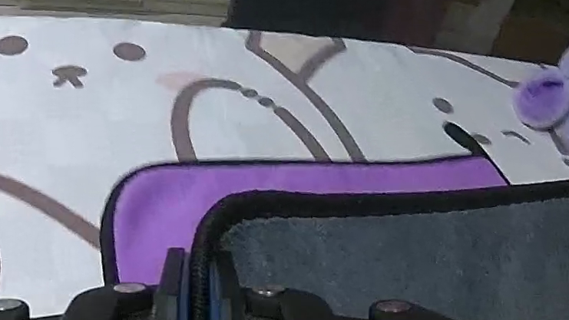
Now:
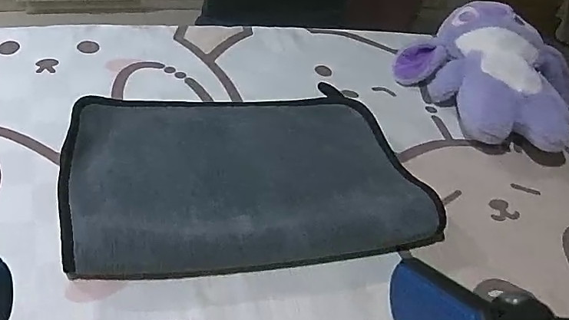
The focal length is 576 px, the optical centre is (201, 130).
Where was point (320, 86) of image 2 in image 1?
[447, 128]
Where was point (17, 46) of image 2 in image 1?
[24, 44]
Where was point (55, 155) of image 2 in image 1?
[90, 229]
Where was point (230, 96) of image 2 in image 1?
[344, 143]
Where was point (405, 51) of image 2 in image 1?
[528, 84]
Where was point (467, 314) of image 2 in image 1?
on the gripper
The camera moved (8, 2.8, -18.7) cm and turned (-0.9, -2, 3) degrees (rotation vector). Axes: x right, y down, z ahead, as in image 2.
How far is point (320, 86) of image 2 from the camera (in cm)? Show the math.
Same point in image 1: (447, 128)
Lens distortion: too large to triangulate
Estimated depth: about 60.8 cm
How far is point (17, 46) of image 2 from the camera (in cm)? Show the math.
Same point in image 1: (24, 44)
Lens distortion: too large to triangulate
Estimated depth: about 60.2 cm
